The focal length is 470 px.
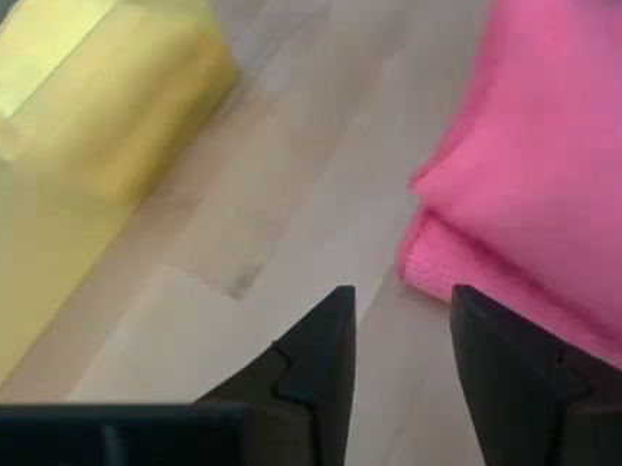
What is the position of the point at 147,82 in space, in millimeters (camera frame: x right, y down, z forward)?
(-70, -65, 211)

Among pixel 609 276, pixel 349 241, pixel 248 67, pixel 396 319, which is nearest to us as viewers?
pixel 609 276

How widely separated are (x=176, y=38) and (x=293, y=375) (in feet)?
0.627

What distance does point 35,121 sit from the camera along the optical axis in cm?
18.7

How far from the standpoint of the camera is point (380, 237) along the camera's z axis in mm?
169

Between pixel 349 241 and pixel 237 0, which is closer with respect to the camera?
pixel 349 241

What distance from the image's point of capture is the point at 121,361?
0.189 m

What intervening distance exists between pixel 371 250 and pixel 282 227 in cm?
4.0

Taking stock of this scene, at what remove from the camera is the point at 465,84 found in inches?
7.30

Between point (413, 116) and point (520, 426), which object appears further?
point (413, 116)

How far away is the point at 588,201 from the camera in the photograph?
0.387 ft

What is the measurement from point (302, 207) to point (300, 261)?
24 mm

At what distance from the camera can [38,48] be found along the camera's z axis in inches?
10.32

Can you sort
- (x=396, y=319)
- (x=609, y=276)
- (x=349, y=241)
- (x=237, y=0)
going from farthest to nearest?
(x=237, y=0), (x=349, y=241), (x=396, y=319), (x=609, y=276)

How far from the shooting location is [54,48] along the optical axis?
0.257 metres

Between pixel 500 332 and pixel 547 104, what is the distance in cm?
8.4

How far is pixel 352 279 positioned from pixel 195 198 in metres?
0.088

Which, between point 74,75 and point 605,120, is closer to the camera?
point 605,120

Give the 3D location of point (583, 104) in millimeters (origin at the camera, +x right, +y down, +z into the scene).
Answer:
(79, -37, 126)

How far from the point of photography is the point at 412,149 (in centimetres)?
18.1

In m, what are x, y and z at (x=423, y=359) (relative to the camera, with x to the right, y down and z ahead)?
(0.035, 0.040, 0.144)

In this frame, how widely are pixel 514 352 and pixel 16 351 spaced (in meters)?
0.214

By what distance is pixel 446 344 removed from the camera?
143mm
